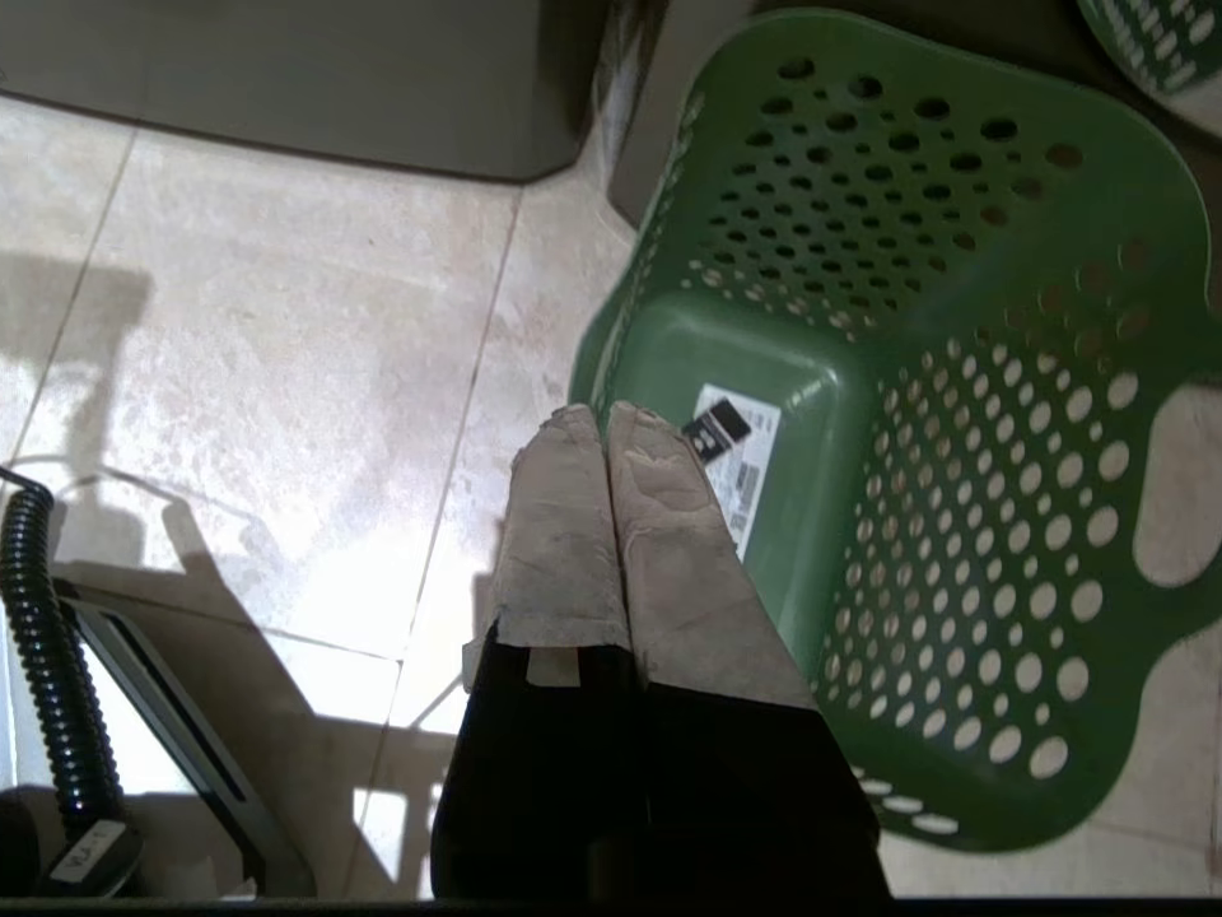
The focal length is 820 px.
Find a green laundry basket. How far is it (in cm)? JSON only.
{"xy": [919, 265], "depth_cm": 56.1}
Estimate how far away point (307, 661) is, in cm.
62.7
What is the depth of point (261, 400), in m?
0.663
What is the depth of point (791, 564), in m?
0.677
